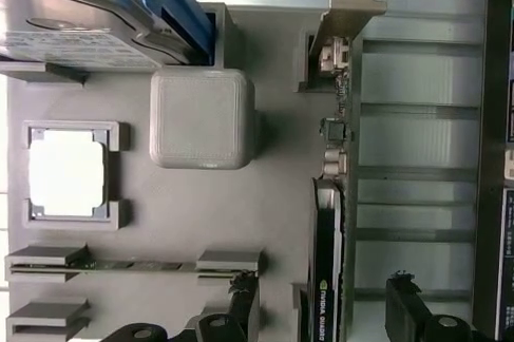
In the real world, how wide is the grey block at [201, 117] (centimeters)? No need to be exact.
3 cm
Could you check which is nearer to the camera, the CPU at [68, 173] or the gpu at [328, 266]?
the gpu
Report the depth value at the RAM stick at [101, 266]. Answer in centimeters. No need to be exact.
24 cm
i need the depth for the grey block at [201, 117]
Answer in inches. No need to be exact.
5 in
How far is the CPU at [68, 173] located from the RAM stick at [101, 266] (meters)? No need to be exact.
0.06 m
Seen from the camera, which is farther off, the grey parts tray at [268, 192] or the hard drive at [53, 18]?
the grey parts tray
